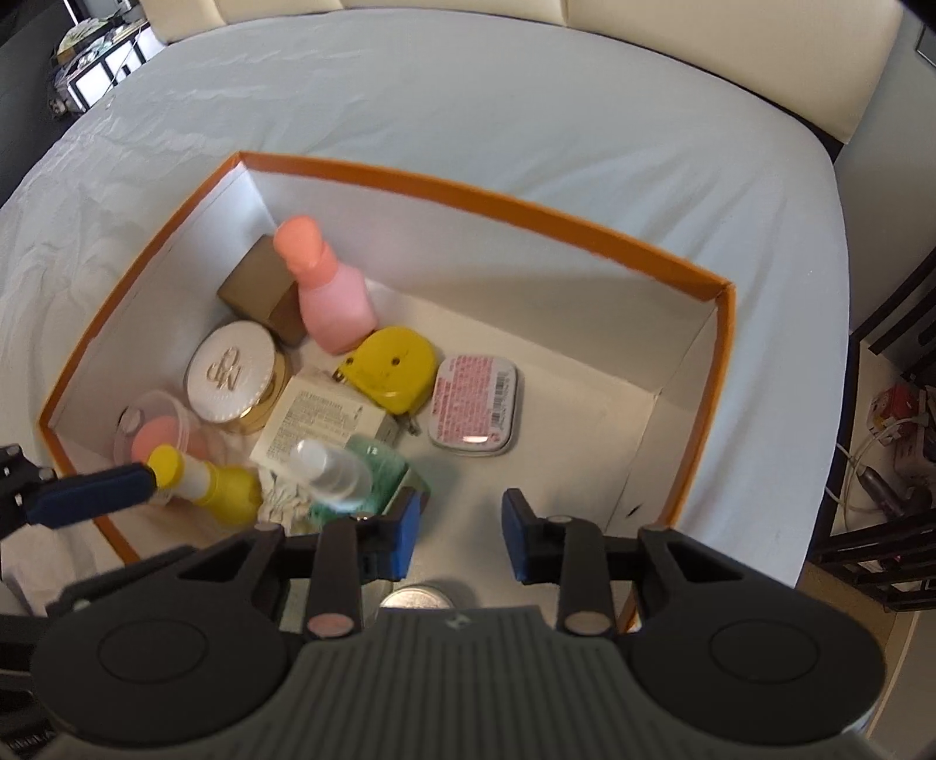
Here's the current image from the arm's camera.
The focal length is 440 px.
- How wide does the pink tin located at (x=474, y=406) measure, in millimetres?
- 48 mm.
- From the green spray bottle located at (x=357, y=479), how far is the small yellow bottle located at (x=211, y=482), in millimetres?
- 109 mm.
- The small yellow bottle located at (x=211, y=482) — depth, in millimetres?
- 201 mm.
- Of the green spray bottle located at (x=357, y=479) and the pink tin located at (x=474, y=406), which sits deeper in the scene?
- The pink tin.
